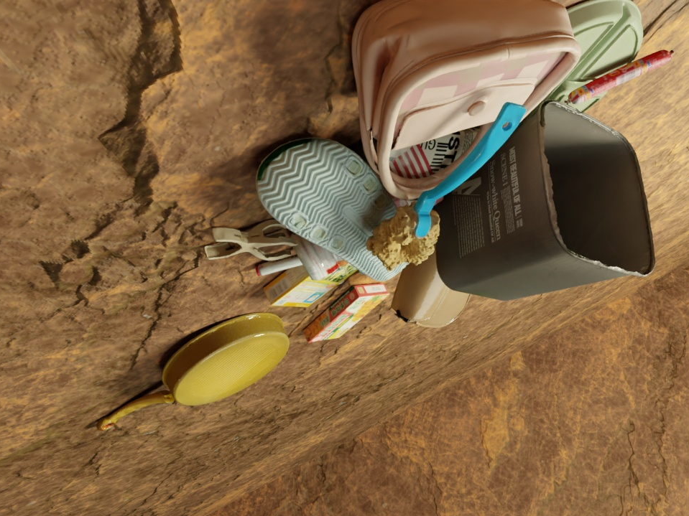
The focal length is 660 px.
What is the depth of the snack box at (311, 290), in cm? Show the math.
Edges: (266, 284), (355, 272)
Real span parallel to the image plane ≈ 12.7 cm
Apparent span = √((355 − 266)² + (284 − 272)²) = 90 px
Distance = focal length × real span / apparent span = 660 × 12.7 / 90 = 93.1 cm
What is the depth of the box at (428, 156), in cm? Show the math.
Edges: (389, 159), (477, 133)
Real span parallel to the image plane ≈ 10.4 cm
Apparent span = √((477 − 389)² + (159 − 133)²) = 92 px
Distance = focal length × real span / apparent span = 660 × 10.4 / 92 = 74.6 cm
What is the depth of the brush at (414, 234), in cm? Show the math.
Edges: (377, 257), (526, 111)
Real span parallel to the image plane ≈ 21.0 cm
Apparent span = √((526 − 377)² + (257 − 111)²) = 209 px
Distance = focal length × real span / apparent span = 660 × 21.0 / 209 = 66.3 cm
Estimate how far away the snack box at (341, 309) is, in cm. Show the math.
Edges: (309, 342), (379, 283)
Real span parallel to the image plane ≈ 16.2 cm
Apparent span = √((379 − 309)² + (342 − 283)²) = 92 px
Distance = focal length × real span / apparent span = 660 × 16.2 / 92 = 116.2 cm
